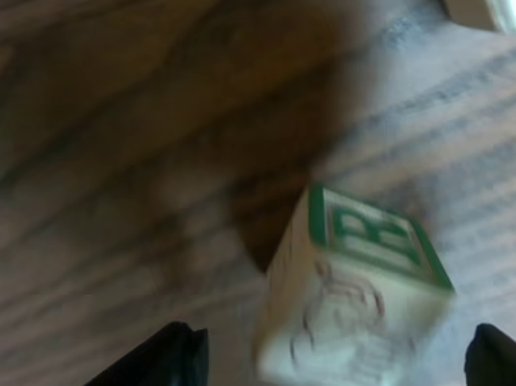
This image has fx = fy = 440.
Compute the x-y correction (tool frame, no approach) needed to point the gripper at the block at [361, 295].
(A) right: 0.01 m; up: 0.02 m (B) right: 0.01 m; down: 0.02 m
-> A
